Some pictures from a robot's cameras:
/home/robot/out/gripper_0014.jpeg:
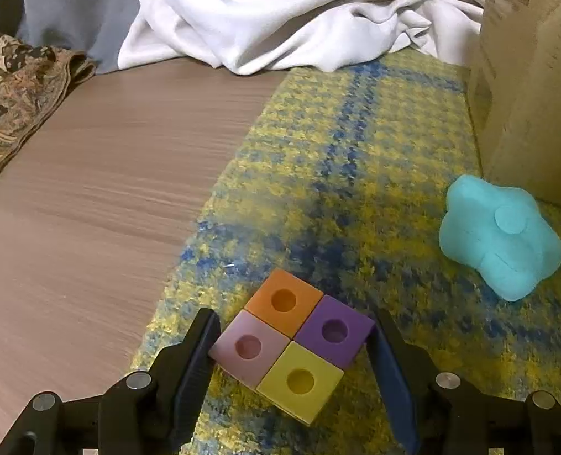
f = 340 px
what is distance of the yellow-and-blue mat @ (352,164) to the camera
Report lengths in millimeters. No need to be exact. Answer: 226 millimetres
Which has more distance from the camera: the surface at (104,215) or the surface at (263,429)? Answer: The surface at (104,215)
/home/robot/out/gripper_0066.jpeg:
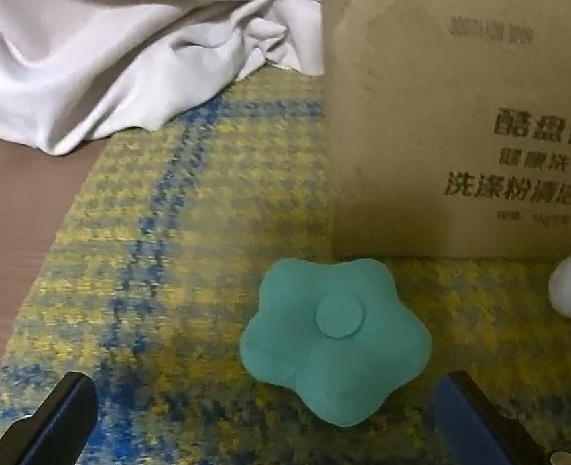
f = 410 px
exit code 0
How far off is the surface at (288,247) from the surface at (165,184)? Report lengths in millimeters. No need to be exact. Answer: 107 millimetres
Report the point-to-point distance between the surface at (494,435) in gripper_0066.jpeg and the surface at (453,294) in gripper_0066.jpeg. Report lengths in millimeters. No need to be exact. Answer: 130 millimetres
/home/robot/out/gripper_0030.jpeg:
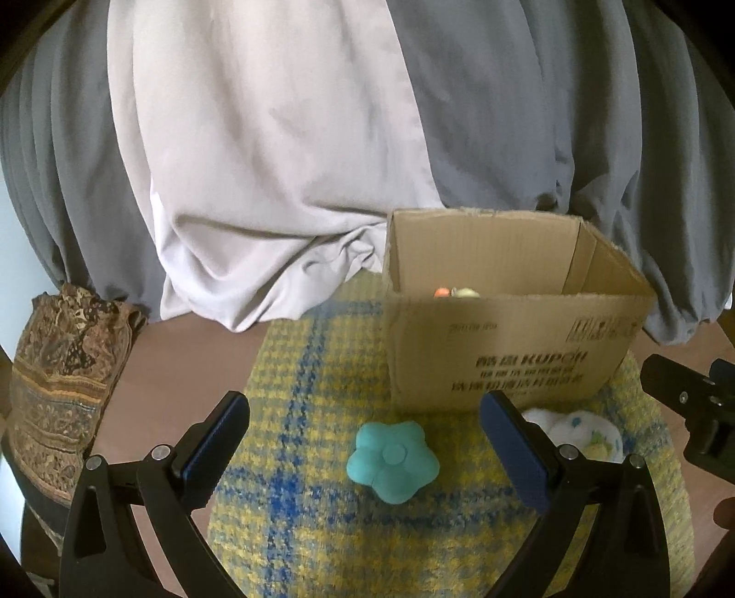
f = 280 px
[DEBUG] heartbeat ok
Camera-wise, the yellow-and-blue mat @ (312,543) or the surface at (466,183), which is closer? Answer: The yellow-and-blue mat @ (312,543)
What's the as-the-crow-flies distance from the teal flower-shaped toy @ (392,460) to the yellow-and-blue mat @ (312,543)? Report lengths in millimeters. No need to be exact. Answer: 105 millimetres
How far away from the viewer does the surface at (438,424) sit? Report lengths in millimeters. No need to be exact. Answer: 255 millimetres
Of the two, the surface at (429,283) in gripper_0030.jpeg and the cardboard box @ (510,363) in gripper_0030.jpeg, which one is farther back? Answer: The surface at (429,283) in gripper_0030.jpeg
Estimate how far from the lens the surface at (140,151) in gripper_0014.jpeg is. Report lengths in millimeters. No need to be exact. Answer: 268 millimetres
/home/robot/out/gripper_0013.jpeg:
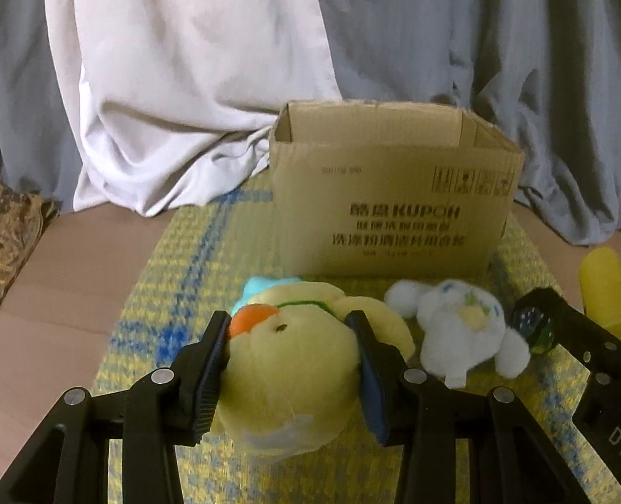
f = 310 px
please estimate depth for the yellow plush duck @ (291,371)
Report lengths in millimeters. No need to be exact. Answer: 85 millimetres
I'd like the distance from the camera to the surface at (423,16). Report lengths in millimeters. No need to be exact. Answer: 307 millimetres
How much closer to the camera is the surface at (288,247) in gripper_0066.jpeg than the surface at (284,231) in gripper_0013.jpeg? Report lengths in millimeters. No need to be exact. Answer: 62 millimetres
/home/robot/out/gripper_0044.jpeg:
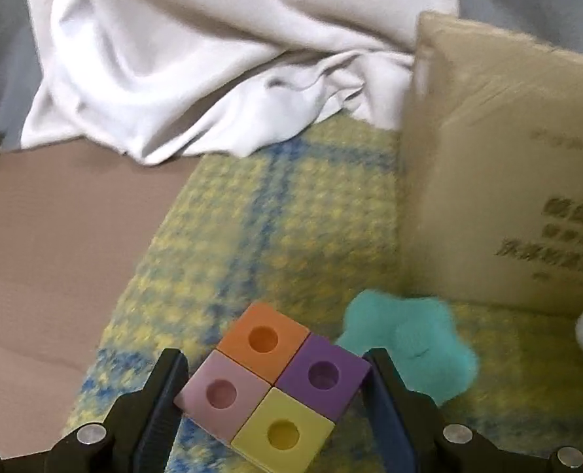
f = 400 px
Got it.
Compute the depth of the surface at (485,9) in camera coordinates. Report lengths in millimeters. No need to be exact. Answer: 360 millimetres
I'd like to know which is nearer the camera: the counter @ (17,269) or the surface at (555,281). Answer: The surface at (555,281)
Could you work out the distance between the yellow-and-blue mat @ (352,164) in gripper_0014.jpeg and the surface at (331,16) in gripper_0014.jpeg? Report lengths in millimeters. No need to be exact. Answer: 209 millimetres
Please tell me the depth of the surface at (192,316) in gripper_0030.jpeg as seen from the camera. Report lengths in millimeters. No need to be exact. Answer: 458 millimetres
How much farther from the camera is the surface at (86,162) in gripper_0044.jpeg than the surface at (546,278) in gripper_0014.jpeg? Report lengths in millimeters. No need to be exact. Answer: 241 millimetres
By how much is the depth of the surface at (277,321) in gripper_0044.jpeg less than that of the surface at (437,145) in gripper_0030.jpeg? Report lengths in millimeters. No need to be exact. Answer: 243 millimetres
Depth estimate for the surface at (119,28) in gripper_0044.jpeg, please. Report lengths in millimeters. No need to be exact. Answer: 299 millimetres
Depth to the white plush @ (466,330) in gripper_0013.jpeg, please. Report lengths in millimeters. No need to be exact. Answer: 202 millimetres
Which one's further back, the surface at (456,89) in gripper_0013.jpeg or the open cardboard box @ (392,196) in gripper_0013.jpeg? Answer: The surface at (456,89) in gripper_0013.jpeg
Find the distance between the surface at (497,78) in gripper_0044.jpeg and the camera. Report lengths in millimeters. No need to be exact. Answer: 149 millimetres
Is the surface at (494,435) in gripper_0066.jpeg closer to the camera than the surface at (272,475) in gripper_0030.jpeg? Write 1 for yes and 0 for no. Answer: 1
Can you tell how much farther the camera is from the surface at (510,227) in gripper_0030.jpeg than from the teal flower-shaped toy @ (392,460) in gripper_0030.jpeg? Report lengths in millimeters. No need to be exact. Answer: 54 millimetres
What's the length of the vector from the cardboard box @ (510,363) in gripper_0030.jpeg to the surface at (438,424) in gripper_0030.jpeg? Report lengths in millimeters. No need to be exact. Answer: 99 millimetres
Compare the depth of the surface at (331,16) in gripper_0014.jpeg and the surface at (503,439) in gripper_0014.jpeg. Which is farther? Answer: The surface at (331,16) in gripper_0014.jpeg
